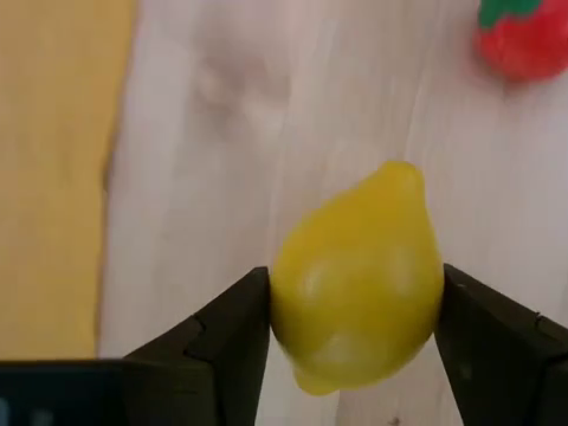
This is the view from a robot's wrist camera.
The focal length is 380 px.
What's the as-the-crow-flies distance from the yellow toy lemon at (x=357, y=278) to the red toy tomato at (x=539, y=33)?
[A] 99 centimeters
[B] 49 centimeters
[C] 12 centimeters
[D] 24 centimeters

[C] 12 centimeters

Estimate the camera's range to the red toy tomato.
[A] 9 centimeters
[B] 14 centimeters

[B] 14 centimeters

How wide should I open the fingers to get around the yellow toy lemon?
[A] 4 centimeters
[B] 8 centimeters
[C] 14 centimeters
[D] 2 centimeters

[A] 4 centimeters

